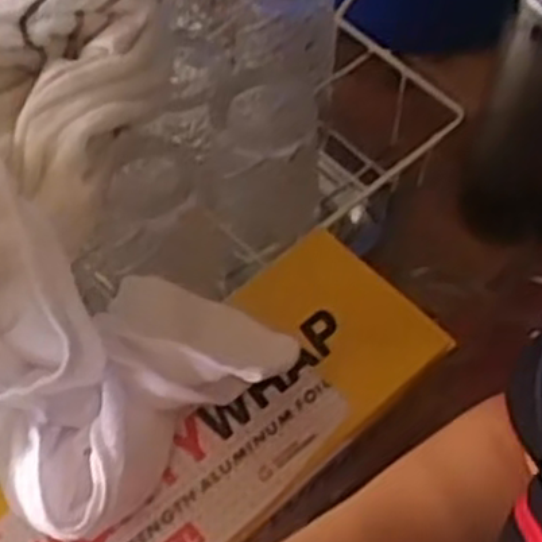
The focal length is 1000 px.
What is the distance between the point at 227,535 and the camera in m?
0.499

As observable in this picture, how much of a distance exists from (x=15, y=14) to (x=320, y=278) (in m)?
0.218

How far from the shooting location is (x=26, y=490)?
0.475 meters

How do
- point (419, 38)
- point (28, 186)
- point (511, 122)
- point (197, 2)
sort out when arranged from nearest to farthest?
point (28, 186), point (511, 122), point (197, 2), point (419, 38)

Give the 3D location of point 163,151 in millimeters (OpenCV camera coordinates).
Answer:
(-59, -65, 553)

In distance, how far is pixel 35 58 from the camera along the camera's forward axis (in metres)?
0.544

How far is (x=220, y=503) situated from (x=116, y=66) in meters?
0.234

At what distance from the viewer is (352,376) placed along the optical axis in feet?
1.780

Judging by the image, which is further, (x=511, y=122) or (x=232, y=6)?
(x=232, y=6)

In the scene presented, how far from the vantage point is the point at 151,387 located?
1.642 feet

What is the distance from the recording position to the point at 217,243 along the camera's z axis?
2.206 feet

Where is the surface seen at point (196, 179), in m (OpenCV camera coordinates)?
(-0.042, -0.050, 0.558)

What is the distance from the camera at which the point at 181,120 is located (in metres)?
0.592

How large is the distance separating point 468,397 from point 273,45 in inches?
9.97

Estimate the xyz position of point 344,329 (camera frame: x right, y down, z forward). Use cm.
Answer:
(4.1, 3.3, 55.8)

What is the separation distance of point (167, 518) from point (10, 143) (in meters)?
0.212

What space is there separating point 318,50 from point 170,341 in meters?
0.252

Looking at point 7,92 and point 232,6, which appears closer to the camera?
point 7,92

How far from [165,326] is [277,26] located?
0.722ft

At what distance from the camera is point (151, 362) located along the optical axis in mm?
493

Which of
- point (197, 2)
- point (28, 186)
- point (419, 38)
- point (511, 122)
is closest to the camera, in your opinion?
point (28, 186)

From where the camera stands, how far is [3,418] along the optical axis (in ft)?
1.680

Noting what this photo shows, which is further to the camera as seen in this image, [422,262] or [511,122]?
[422,262]
